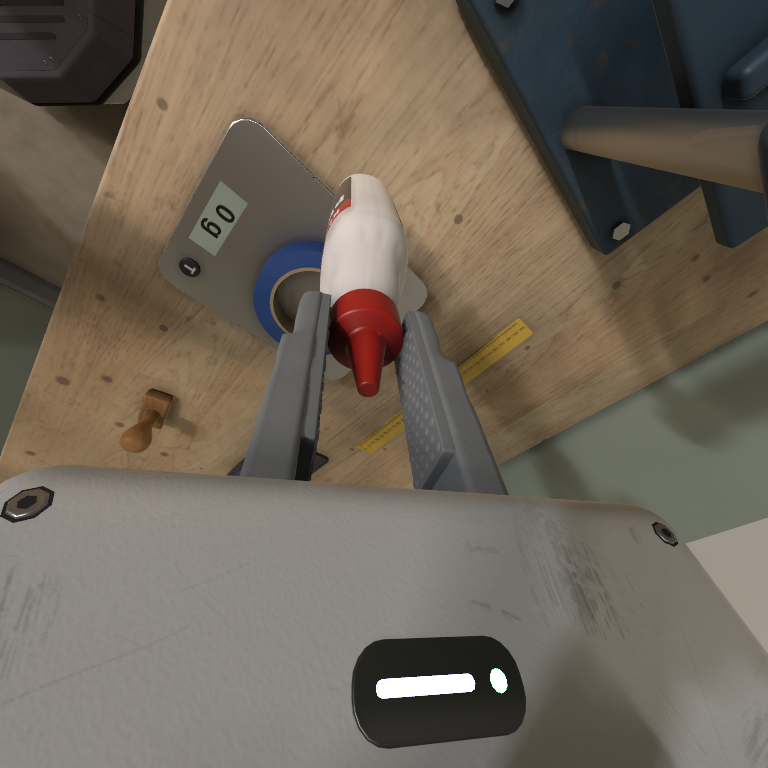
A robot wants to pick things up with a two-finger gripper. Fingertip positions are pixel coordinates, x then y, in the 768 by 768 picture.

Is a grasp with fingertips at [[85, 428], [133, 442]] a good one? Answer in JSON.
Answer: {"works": false, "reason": "misses"}

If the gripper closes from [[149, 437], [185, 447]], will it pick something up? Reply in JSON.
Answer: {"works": false, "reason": "finger_hits_object"}

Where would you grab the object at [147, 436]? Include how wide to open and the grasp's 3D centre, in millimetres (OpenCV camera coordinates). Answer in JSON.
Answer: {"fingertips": [[117, 423], [165, 437]], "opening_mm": 53, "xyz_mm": [-303, 58, 400]}

